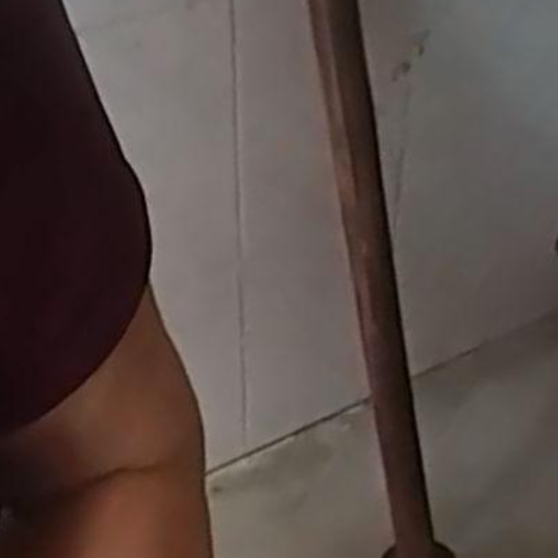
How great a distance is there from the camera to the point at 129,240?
298mm

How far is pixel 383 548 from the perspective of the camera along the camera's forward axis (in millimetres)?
1099

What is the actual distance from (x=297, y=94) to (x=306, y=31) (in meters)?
0.06

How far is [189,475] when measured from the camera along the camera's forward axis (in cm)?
35.1

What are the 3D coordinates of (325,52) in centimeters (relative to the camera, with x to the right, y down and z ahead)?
(4.2, -20.6, 95.8)

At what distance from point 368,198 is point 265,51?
6.62 inches

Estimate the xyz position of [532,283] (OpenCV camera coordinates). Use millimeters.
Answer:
(374, 9, 1563)

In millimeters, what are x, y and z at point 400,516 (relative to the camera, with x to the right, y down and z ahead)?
(129, 255, 1103)

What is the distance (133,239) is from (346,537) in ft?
2.88

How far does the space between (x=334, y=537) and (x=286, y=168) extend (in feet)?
1.40

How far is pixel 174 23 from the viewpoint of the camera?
35.13 inches

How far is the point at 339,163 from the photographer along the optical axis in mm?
991

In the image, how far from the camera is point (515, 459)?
1334mm

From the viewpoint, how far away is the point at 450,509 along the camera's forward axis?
134.3 cm

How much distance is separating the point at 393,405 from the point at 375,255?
0.18m

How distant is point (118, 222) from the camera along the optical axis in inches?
11.59

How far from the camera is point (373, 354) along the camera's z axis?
104.6 cm
